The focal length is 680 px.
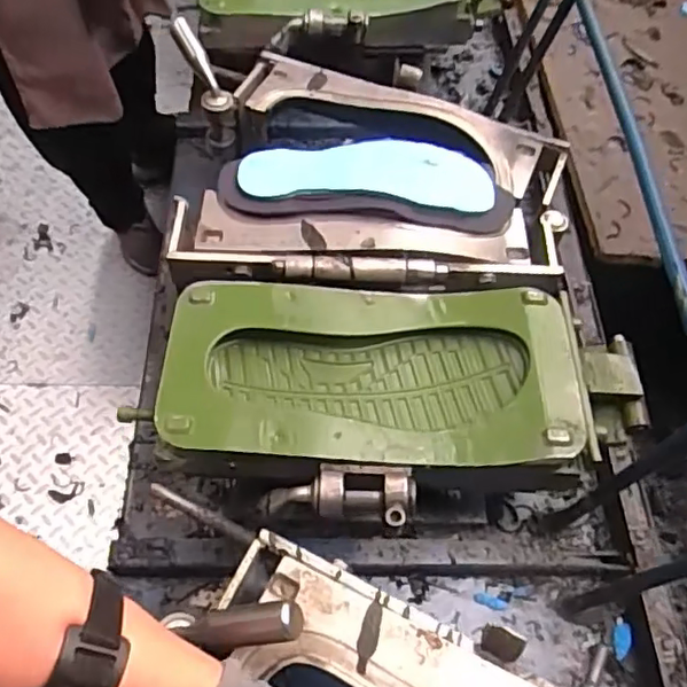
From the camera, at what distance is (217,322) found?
1.940 feet

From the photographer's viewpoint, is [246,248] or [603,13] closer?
[246,248]

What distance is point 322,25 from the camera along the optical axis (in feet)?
2.759

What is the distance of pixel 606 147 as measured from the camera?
0.969m

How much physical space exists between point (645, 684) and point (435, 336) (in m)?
0.362

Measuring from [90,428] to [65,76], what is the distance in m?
0.710

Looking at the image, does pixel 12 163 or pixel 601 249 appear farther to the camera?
pixel 12 163

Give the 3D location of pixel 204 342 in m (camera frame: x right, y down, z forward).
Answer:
(-0.121, -0.001, 0.583)

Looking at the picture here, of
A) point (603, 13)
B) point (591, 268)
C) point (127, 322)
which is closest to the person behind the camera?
point (591, 268)

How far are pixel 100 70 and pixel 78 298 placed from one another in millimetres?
663

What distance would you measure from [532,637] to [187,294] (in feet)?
1.464

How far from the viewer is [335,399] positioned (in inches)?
23.51

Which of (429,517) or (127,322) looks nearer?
(429,517)

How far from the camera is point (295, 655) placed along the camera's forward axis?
0.456 metres

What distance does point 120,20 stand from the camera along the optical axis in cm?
126.0

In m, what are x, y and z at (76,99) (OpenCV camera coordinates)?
(-0.473, -0.431, 1.181)

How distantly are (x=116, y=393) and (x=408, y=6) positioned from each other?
3.320 ft

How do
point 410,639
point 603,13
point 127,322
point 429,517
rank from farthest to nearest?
point 127,322, point 603,13, point 429,517, point 410,639

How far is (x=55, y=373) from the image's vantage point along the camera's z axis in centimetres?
150.9

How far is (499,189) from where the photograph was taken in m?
0.698

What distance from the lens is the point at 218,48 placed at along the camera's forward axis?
88.7 centimetres

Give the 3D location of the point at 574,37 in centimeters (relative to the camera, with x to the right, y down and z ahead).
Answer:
(37.7, -50.2, 113.3)

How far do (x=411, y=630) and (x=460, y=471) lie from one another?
128 mm
